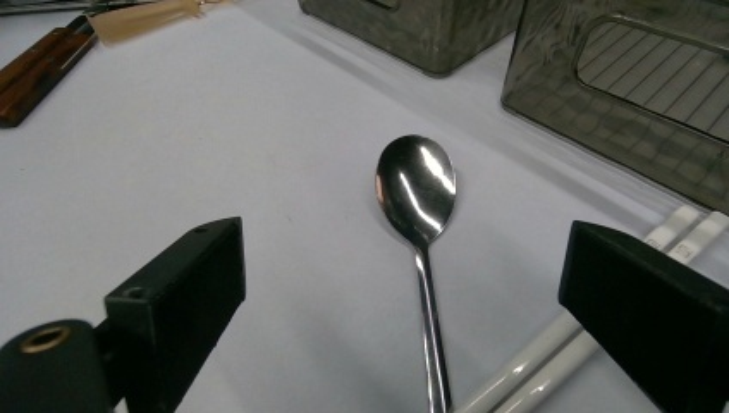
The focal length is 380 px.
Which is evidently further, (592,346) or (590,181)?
(590,181)

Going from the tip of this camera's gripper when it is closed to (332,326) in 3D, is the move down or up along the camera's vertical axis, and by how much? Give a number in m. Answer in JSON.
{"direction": "down", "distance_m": 0.038}

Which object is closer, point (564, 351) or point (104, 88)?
point (564, 351)

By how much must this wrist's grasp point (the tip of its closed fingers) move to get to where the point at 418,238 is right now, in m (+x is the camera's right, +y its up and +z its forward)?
(0.014, -0.007, 0.044)

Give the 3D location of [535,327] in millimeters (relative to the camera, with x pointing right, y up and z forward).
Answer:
(61, -43, 133)

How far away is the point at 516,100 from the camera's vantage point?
0.200 m

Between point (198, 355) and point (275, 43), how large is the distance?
0.248 meters

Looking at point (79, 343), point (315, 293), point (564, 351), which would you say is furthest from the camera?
point (315, 293)

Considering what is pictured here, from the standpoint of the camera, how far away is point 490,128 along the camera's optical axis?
199 mm

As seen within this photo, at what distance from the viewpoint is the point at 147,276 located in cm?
6.5

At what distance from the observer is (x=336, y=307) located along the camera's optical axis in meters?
0.143

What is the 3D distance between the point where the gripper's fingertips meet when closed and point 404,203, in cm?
5.0

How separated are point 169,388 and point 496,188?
15.1 centimetres

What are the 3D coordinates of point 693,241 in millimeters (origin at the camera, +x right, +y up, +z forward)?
(129, -14, 145)

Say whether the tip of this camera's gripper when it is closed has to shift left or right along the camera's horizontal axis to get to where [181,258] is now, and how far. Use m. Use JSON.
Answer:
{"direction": "left", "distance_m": 0.043}

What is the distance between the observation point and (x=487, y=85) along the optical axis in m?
0.223

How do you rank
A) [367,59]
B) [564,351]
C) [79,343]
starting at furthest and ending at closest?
[367,59]
[564,351]
[79,343]

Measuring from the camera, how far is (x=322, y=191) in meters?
0.180

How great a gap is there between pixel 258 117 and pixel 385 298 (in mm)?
134

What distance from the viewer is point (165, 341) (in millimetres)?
61

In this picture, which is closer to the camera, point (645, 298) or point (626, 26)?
point (645, 298)

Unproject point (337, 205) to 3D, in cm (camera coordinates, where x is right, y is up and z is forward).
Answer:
(-1.2, 0.0, 17.4)

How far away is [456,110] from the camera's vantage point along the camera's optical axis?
0.690ft

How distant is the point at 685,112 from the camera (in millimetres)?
144

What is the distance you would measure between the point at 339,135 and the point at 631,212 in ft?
0.468

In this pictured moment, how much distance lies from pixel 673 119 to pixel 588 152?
0.039 m

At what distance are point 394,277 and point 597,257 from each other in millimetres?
81
